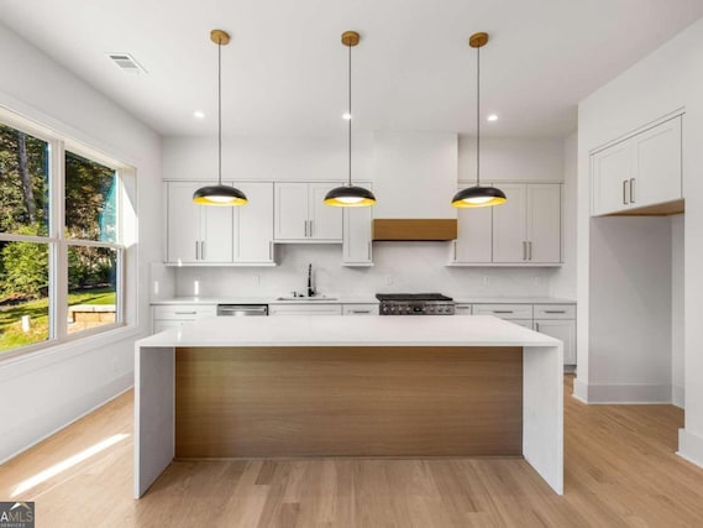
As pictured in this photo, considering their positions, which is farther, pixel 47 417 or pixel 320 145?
pixel 320 145

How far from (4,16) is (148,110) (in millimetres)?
1363

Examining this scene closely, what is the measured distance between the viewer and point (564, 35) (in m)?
2.39

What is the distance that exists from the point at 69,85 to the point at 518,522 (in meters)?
4.20

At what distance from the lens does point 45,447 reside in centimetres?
243

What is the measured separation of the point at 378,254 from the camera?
15.2 feet

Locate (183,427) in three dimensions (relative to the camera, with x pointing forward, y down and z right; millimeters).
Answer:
(2262, 1047, -1078)

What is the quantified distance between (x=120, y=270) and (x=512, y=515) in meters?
3.94

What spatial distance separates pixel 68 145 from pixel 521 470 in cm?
413

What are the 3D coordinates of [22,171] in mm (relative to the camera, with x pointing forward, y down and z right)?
(2560, -674, -2389)

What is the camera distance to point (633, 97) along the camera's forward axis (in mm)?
2787

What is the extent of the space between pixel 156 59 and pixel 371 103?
1825 millimetres

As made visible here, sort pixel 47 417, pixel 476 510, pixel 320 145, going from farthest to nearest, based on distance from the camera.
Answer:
pixel 320 145
pixel 47 417
pixel 476 510

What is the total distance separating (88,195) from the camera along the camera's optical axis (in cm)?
324

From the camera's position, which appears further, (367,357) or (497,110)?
(497,110)

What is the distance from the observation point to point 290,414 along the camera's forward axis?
2.27 metres

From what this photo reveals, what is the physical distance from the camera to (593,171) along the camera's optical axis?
126 inches

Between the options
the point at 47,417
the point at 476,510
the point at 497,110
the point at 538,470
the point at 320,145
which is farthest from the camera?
the point at 320,145

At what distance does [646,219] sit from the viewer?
3.21 meters

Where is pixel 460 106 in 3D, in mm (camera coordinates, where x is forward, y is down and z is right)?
(3504, -1558, 1079)

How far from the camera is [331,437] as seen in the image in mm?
2271

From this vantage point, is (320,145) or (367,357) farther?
(320,145)

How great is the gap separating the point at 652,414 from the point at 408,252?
2822 mm
